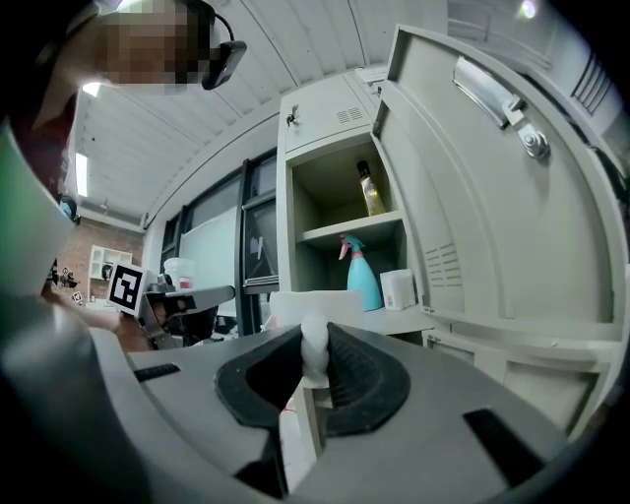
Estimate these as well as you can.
the small white box @ (398,288) observed depth: 27.7 cm
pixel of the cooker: cooker not visible
the teal spray bottle z-depth: 35.1 cm
depth reading for point (311,310): 11.9 cm
pixel of the yellow bottle: (370,190)
range to point (437,280): 19.1 cm
